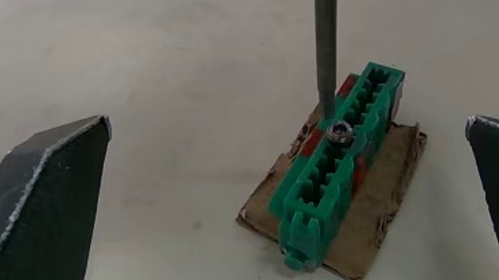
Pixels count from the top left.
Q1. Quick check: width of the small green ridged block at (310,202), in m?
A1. ~0.013 m

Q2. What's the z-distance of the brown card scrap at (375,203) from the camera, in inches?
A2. ~4.3 in

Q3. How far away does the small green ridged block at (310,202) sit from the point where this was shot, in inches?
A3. ~4.0 in

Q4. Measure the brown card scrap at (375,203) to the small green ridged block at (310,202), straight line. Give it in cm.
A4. ~1.7 cm

